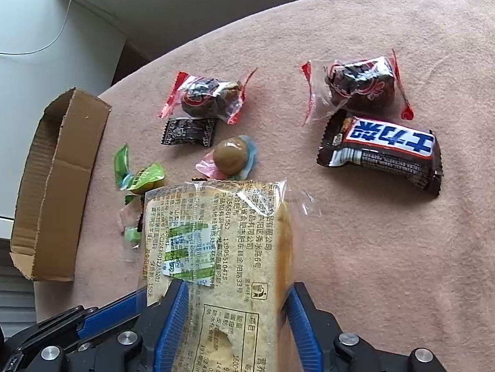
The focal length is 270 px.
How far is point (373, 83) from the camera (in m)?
0.125
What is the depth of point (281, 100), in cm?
18.7
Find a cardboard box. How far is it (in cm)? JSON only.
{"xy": [59, 164], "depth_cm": 26.1}
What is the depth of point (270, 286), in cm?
10.5
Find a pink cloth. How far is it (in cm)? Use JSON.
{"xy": [434, 291], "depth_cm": 11.4}
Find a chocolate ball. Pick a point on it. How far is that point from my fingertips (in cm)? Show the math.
Where the fingertips would meet: pixel (236, 293), depth ≈ 12.9 cm
Chocolate ball: pixel (231, 154), depth ≈ 18.5 cm
Forward = object depth - fingertip depth = 18.5 - 12.9 = 5.6 cm
Right of the fingertips ≈ -0.3 cm
Down from the fingertips ≈ -8.3 cm
Straight-line distance = sqrt(forward^2 + right^2 + down^2) = sqrt(5.6^2 + (-0.3)^2 + (-8.3)^2) = 10.0 cm
